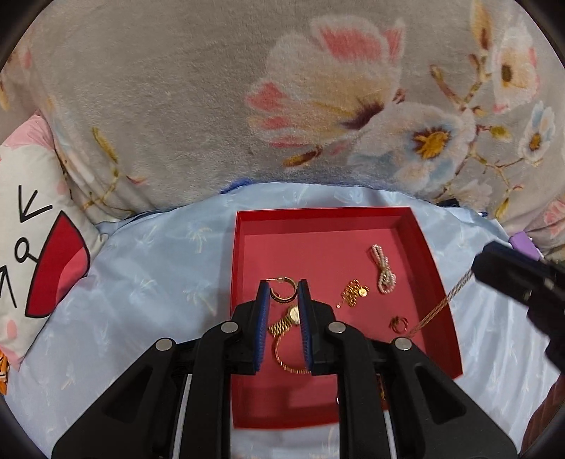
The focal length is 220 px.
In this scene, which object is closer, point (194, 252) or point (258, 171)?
point (194, 252)

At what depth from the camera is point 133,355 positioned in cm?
18.4

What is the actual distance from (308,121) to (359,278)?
205mm

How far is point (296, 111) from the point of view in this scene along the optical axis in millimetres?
224

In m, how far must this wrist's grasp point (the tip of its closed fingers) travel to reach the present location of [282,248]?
0.157

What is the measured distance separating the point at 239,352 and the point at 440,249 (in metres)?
0.336

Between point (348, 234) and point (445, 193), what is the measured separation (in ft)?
0.836

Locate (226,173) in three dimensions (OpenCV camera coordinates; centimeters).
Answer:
(-8.3, -8.2, 30.9)

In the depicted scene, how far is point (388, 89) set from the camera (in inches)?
7.54

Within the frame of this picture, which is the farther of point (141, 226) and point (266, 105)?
point (141, 226)

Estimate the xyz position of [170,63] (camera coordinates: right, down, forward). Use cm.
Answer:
(-12.0, -17.6, 15.7)

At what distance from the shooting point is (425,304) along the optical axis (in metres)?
0.228

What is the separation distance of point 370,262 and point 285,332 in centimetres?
14.5

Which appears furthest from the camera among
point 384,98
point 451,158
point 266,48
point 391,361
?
point 451,158

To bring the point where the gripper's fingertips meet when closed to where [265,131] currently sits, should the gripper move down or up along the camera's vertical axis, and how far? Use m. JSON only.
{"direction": "up", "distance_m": 0.155}

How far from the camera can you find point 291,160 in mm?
290

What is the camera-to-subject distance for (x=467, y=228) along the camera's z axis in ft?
0.963

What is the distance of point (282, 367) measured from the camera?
197 mm

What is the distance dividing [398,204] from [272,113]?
0.226 m

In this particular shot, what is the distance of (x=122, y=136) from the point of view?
8.50 inches

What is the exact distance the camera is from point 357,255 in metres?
0.281

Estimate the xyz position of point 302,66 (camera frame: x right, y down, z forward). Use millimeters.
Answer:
(20, -167, 176)

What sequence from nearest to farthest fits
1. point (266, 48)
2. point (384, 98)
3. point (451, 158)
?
1. point (266, 48)
2. point (384, 98)
3. point (451, 158)

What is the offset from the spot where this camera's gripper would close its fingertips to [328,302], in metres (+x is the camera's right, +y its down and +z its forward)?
(0.054, 0.052, 0.113)

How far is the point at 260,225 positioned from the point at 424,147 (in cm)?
26.4

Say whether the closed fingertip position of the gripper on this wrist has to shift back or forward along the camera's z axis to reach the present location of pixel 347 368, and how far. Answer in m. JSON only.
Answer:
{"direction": "back", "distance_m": 0.074}

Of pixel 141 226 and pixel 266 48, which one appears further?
pixel 141 226
